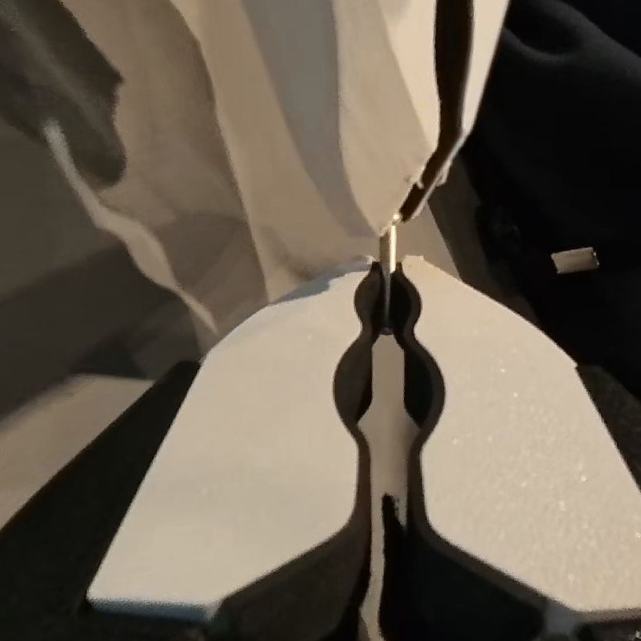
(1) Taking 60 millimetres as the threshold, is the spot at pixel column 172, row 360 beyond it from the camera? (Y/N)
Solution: Y
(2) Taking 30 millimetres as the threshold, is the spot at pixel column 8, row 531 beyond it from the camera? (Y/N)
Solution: Y
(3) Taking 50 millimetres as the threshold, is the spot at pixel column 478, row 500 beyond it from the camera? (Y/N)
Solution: Y
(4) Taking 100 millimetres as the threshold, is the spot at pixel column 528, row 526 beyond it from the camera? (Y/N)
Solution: N
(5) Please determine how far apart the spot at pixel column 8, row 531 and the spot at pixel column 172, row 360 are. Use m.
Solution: 0.053 metres
